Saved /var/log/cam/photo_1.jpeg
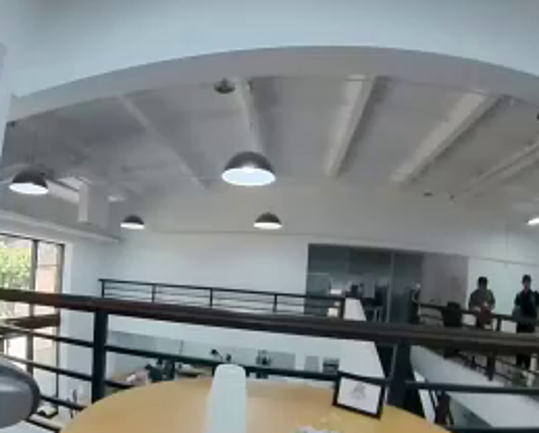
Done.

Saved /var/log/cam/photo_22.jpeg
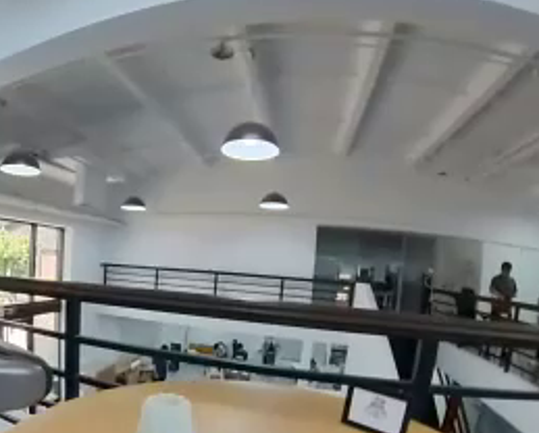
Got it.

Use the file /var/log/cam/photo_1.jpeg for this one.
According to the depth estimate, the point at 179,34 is 1.27 meters from the camera.
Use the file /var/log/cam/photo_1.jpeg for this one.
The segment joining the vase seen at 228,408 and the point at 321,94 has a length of 3.83 meters.
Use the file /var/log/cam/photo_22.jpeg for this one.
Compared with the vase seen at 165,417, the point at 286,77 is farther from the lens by 3.48 meters.
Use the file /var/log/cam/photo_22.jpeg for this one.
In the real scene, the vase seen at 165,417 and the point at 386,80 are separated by 4.11 meters, point to point.
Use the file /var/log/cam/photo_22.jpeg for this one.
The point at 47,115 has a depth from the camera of 3.39 meters.
